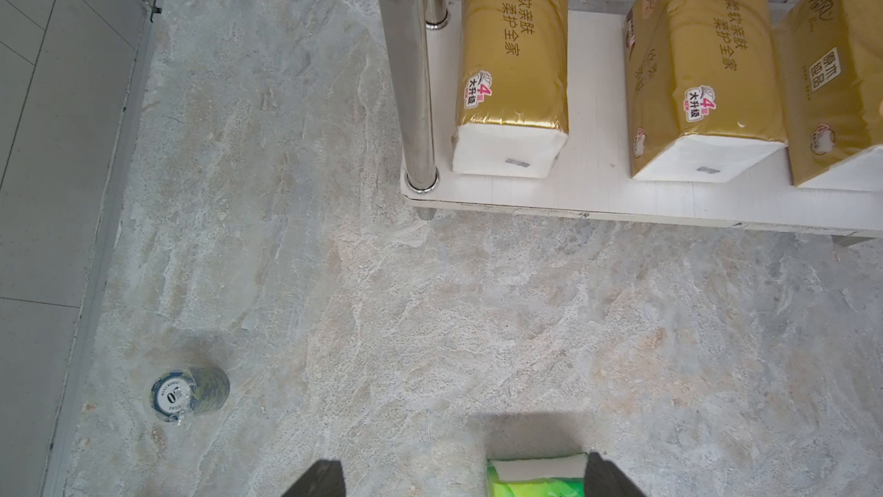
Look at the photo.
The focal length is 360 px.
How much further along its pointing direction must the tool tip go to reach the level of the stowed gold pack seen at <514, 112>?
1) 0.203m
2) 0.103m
1
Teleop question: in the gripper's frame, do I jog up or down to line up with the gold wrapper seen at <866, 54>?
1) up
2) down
1
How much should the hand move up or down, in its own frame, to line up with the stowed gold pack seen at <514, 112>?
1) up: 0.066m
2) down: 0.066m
1
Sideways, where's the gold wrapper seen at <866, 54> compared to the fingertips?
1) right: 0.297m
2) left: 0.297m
1
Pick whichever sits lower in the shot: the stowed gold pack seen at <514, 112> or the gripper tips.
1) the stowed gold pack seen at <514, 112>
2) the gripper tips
2
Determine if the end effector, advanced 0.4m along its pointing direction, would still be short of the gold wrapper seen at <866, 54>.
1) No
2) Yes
1
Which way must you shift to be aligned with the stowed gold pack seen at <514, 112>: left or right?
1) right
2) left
1
